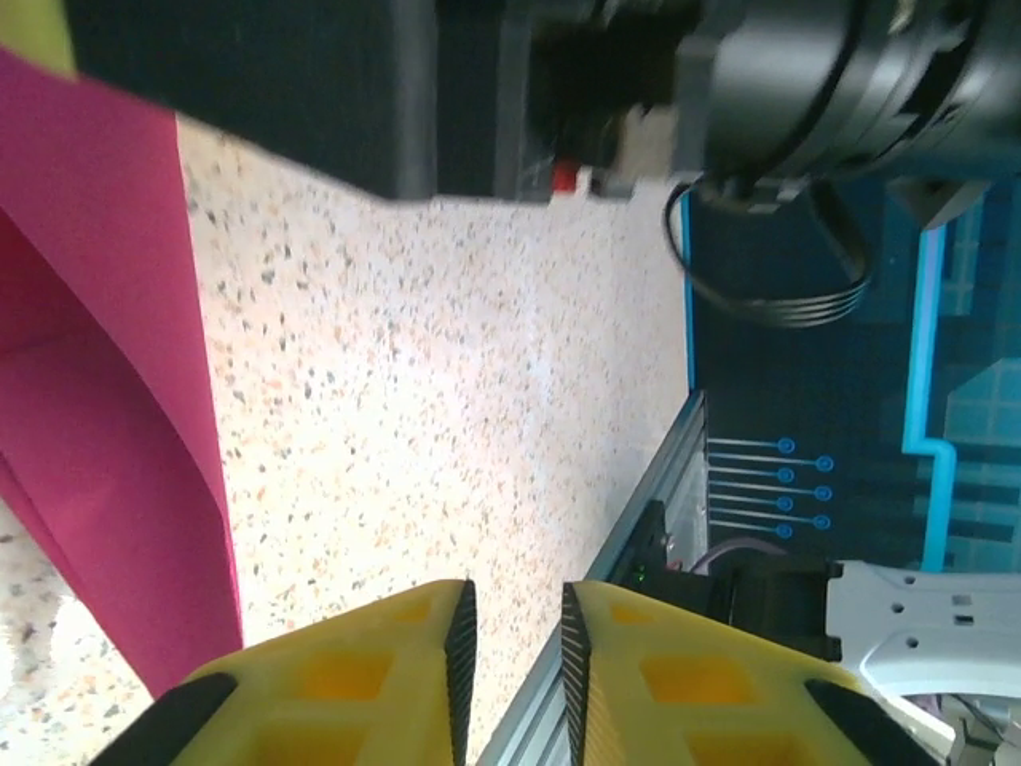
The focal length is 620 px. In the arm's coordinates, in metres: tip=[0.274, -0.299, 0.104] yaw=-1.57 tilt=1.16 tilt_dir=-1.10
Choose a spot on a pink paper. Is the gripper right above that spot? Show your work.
Pink paper: at (112, 474)
Going straight down, the gripper lands at: (151, 532)
Error right in the image ≈ -0.006 m
Error up in the image ≈ 0.014 m
Image right, in the arm's axes = (cos(yaw), sin(yaw)) = (cos(-1.57), sin(-1.57)) = (0.001, -1.000)
Image up, in the arm's axes = (-sin(yaw), cos(yaw)) = (1.000, 0.001)
Move = error right * image right + error up * image up = -0.006 * (0.001, -1.000) + 0.014 * (1.000, 0.001) = (0.014, 0.006) m
New position = tip + move = (0.274, -0.299) + (0.014, 0.006) = (0.288, -0.293) m
Distance to move = sqrt(0.014^2 + 0.006^2) = 0.015 m
Lined up (within 0.02 m)? 0.015 < 0.02, so yes
